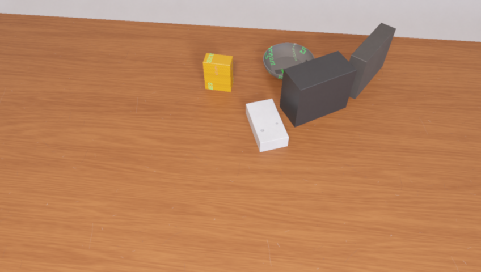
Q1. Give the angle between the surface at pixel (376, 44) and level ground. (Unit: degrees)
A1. 1°

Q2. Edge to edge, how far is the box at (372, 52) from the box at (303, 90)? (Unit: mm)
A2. 14 millimeters

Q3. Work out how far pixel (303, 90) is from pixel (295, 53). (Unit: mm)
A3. 202 millimeters

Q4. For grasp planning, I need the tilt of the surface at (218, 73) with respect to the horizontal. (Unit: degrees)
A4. 90°

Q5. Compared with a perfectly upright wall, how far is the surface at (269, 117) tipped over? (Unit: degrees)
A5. 90°

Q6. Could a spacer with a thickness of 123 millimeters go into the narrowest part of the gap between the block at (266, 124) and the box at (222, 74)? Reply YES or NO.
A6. NO

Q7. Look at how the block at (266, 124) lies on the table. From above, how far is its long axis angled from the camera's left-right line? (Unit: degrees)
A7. 75°

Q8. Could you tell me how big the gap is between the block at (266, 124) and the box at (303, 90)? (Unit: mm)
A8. 15 millimeters

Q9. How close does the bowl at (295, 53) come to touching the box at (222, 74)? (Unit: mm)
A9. 64 millimeters

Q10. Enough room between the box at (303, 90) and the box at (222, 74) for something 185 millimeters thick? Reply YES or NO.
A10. NO

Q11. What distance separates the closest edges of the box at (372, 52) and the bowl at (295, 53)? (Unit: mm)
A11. 65 millimeters

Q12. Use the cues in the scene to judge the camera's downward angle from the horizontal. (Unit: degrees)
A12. 52°

